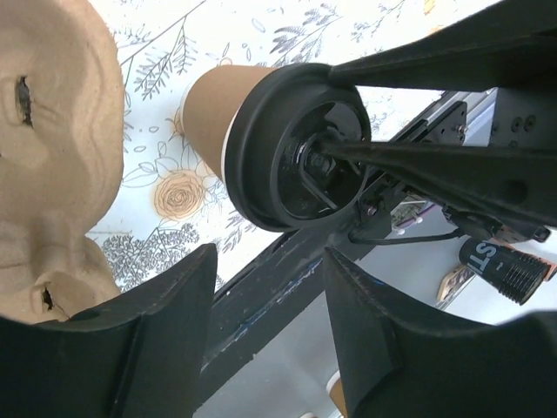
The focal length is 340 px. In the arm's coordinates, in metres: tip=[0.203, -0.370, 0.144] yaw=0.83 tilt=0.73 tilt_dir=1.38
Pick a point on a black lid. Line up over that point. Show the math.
Black lid: at (285, 186)
Where the gripper would land: (161, 166)
Offset right in the image ≈ 0.019 m
Offset up in the image ≈ 0.022 m, after correcting for the viewing angle (in raw pixels, the point is below the landing spot)
Image right, in the arm's axes = (cos(yaw), sin(yaw)) = (cos(0.83), sin(0.83)) = (0.675, 0.738)
Image up, in the arm's axes = (-sin(yaw), cos(yaw)) = (-0.738, 0.675)
Move = offset right × image right + offset up × image up = 0.019 × (0.675, 0.738) + 0.022 × (-0.738, 0.675) = (-0.003, 0.029) m
New position = tip + move = (0.203, -0.370) + (-0.003, 0.029) = (0.200, -0.341) m
Distance to move = √((-0.003)² + 0.029²) = 0.029 m
Already lined up (within 0.02 m)? 0.029 ≥ 0.02, so no
